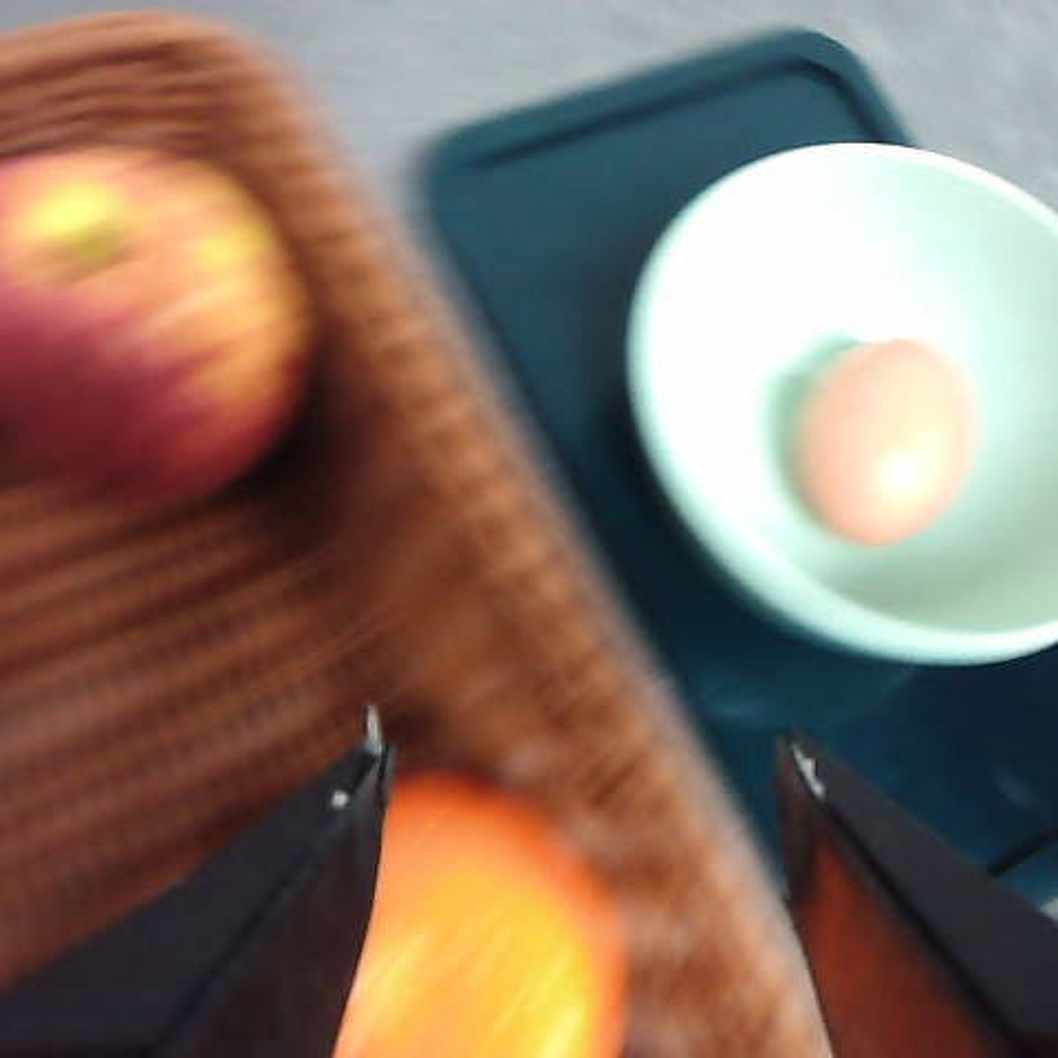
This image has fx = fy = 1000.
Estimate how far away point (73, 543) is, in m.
0.244
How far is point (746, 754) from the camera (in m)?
0.266
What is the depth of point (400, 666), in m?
0.245
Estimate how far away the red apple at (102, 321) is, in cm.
21.0
